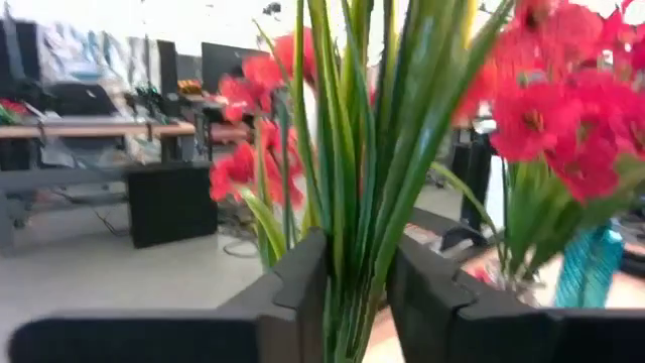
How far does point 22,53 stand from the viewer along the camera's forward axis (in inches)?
133.44

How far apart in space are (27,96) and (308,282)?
9.969ft

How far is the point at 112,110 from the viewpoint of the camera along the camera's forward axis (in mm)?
3695

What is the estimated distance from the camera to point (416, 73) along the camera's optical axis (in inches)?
3.34

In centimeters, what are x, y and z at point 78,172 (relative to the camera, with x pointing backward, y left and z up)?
(-222.7, 170.4, 8.1)

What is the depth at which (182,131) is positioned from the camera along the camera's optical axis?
8.033 ft

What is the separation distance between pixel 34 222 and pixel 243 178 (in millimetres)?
3358

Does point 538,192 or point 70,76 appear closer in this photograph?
point 538,192

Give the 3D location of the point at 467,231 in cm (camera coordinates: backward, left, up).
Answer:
(-60.6, -26.4, -8.7)

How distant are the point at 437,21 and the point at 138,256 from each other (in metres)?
2.53

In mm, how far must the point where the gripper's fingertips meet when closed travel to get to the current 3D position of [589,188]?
129

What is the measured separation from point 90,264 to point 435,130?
2544mm

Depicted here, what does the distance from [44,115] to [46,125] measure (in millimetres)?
448

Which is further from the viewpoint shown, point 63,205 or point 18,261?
point 63,205

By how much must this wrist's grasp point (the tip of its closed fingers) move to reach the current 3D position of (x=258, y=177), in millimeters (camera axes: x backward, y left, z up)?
(-45, 42, 22)

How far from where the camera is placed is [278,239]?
0.13 m

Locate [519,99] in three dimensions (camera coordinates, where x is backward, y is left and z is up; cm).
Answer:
(-15.2, -9.1, 4.0)

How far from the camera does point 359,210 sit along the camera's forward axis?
9.5 cm

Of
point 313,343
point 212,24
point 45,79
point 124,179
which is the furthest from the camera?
point 212,24

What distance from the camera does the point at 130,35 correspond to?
384.1 cm

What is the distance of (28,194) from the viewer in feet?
7.25

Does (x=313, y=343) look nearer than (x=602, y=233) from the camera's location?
Yes

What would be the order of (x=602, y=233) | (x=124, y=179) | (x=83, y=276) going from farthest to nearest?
(x=124, y=179) → (x=83, y=276) → (x=602, y=233)

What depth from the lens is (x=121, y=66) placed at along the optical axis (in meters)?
3.88

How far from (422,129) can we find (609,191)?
0.13m

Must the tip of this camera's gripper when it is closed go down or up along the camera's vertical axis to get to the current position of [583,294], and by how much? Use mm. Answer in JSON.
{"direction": "down", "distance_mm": 118}

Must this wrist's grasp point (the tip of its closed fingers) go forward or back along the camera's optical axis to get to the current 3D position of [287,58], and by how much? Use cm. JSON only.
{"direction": "forward", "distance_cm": 2.6}
